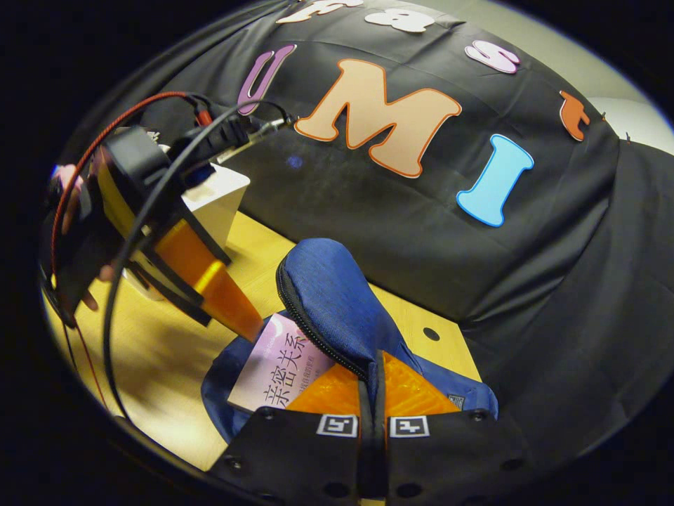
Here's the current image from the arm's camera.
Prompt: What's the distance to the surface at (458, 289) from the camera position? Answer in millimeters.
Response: 589 mm

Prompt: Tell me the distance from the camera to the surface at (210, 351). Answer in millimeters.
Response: 229 mm

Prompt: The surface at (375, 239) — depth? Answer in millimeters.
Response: 591 mm

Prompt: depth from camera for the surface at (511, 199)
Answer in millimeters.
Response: 467 mm

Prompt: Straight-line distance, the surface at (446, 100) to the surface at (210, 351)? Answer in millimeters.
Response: 743 mm

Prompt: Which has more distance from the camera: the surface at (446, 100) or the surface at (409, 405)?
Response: the surface at (446, 100)

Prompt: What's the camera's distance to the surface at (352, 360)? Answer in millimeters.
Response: 105 mm

